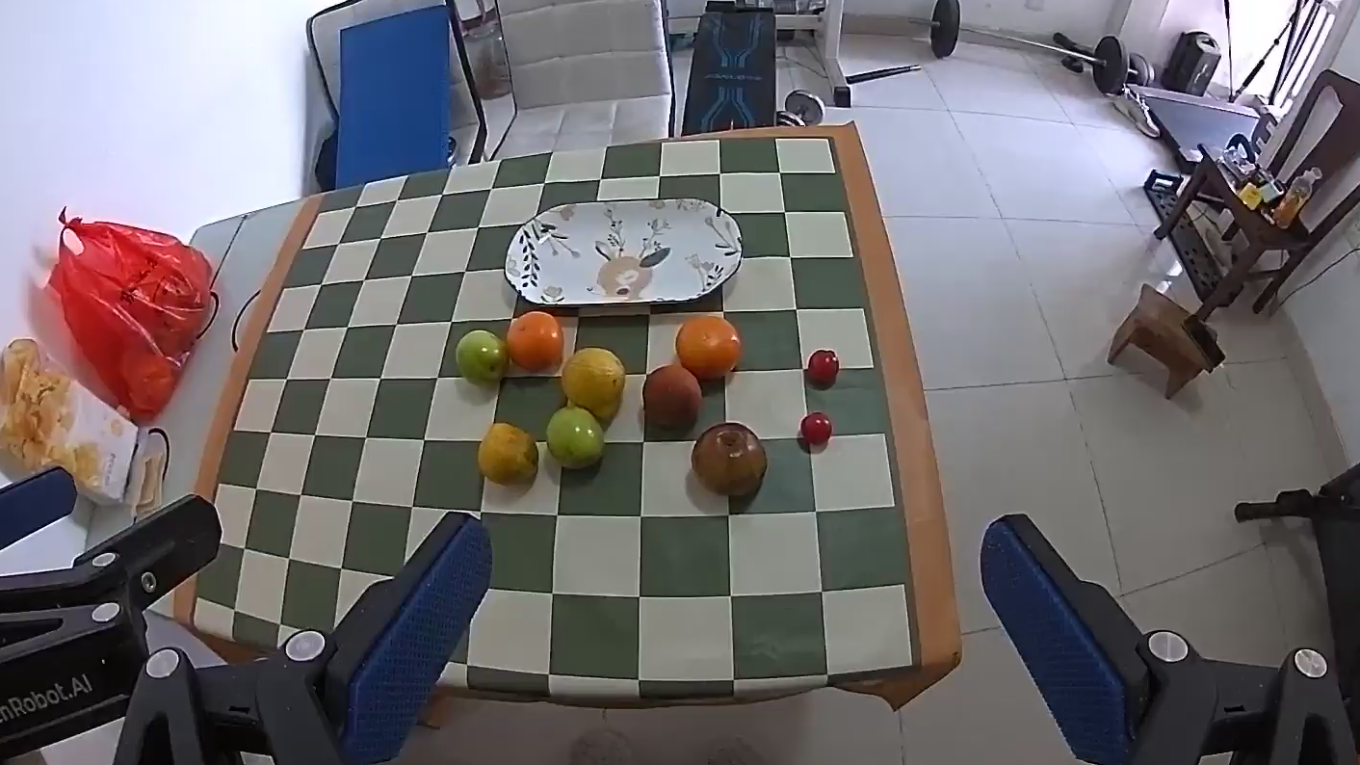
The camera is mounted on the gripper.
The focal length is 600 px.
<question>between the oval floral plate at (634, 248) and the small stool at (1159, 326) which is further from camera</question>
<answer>That's the small stool.</answer>
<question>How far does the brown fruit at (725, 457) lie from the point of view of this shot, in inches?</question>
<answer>It's about 19.6 in away.</answer>
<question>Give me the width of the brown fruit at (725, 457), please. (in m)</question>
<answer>My estimate is 0.067 m.</answer>
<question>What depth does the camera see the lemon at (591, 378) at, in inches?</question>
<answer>About 21.1 in from the camera.</answer>
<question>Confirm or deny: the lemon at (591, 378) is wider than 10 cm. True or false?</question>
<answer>false</answer>
